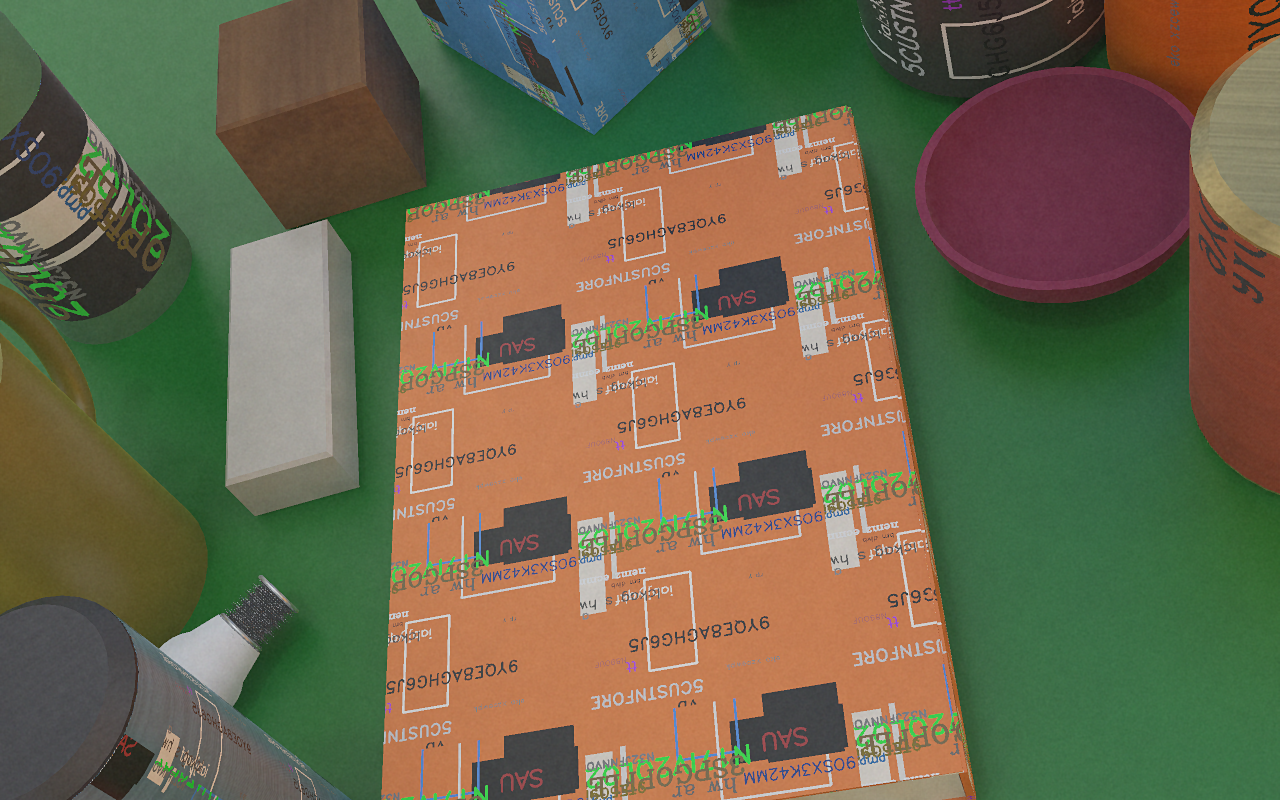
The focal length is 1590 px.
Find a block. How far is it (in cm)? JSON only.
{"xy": [291, 370], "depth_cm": 51.7}
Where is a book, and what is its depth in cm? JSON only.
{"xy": [663, 491], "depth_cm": 45.0}
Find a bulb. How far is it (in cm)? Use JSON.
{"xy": [230, 641], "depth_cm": 46.7}
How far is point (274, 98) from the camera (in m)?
0.541
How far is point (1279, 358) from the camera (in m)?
0.370
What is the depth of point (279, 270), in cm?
54.3
